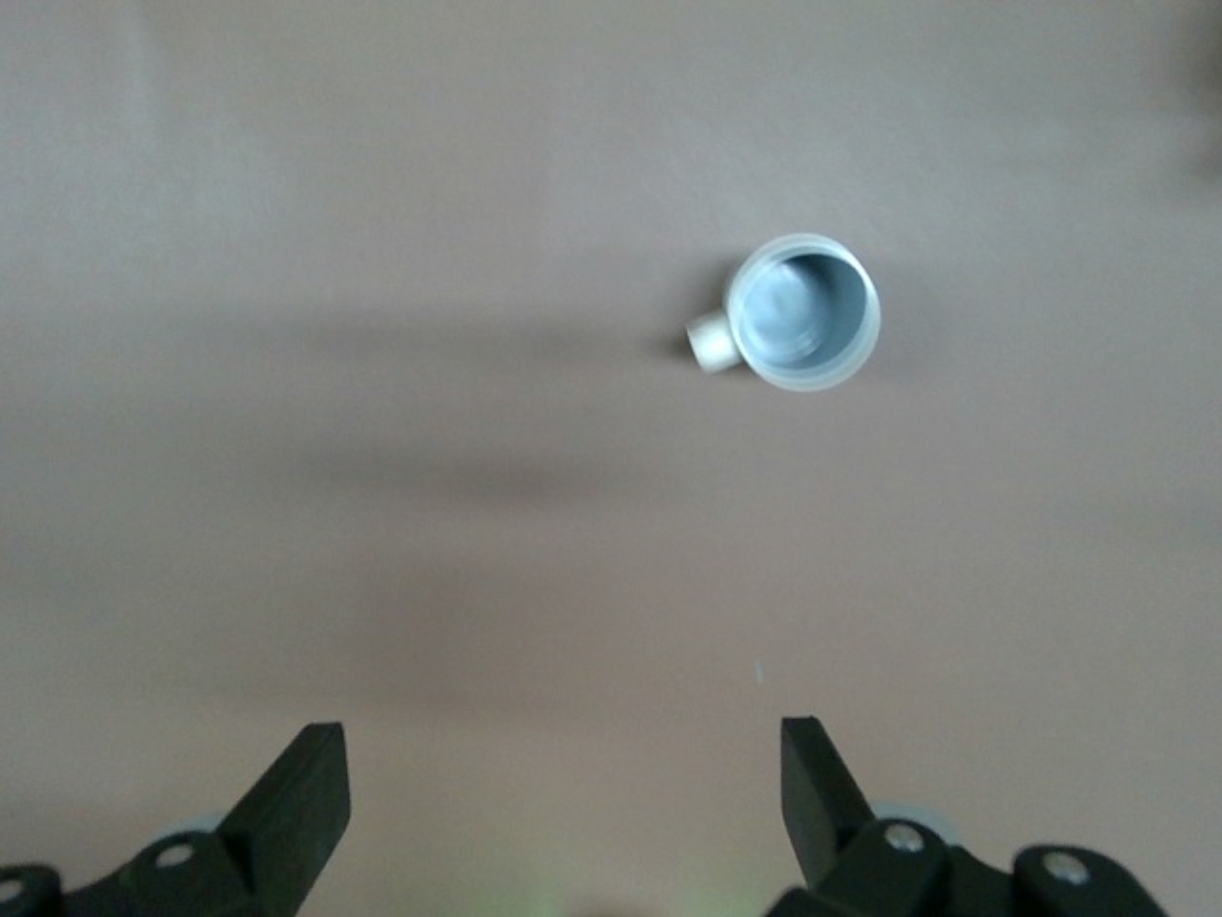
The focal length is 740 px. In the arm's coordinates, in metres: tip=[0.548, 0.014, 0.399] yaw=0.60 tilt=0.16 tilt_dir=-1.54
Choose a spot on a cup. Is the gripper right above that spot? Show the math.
Cup: at (799, 319)
Spot straight below the gripper: (641, 408)
Error right in the picture ≈ 0.110 m
Error up in the picture ≈ 0.064 m
Picture right, in the arm's axes = (cos(yaw), sin(yaw)) = (cos(0.60), sin(0.60)) = (0.825, 0.565)
Picture up, in the arm's axes = (-sin(yaw), cos(yaw)) = (-0.565, 0.825)
Move = error right · picture right + error up · picture up = 0.110 · (0.825, 0.565) + 0.064 · (-0.565, 0.825) = (0.055, 0.115) m
New position = tip + move = (0.548, 0.014) + (0.055, 0.115) = (0.603, 0.129) m
Distance to move = √(0.055² + 0.115²) = 0.127 m
Lined up (within 0.02 m)? 0.127 ≥ 0.02, so no
